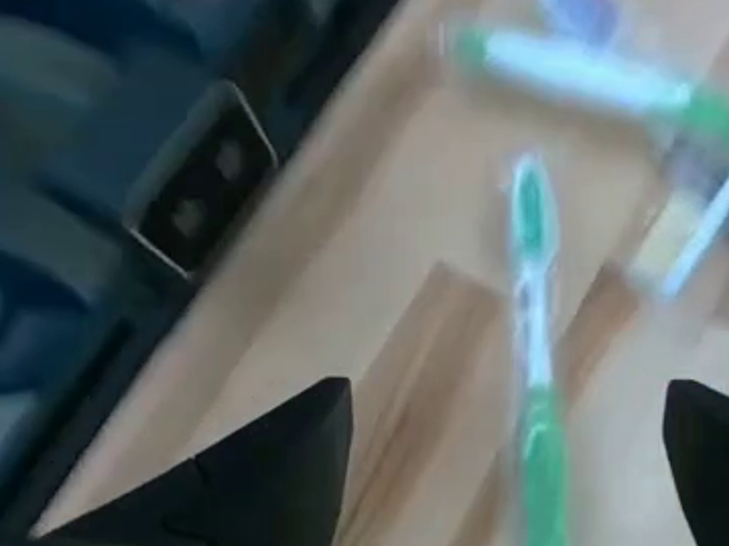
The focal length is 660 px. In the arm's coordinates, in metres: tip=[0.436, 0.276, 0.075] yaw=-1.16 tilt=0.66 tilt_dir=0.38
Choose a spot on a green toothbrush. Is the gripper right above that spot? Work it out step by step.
Green toothbrush: at (533, 413)
Going straight down, the gripper lands at: (478, 442)
Offset right in the picture ≈ 0.015 m
Offset up in the picture ≈ 0.009 m
Picture right, in the arm's axes = (cos(yaw), sin(yaw)) = (cos(-1.16), sin(-1.16)) = (0.399, -0.917)
Picture up, in the arm's axes = (-sin(yaw), cos(yaw)) = (0.917, 0.399)
Move = offset right × picture right + offset up × picture up = 0.015 × (0.399, -0.917) + 0.009 × (0.917, 0.399) = (0.014, -0.010) m
Goal = tip + move = (0.436, 0.276) + (0.014, -0.010) = (0.450, 0.266) m
Length of the move = √(0.014² + (-0.010)²) = 0.017 m
Lined up (within 0.02 m)? 0.017 < 0.02, so yes
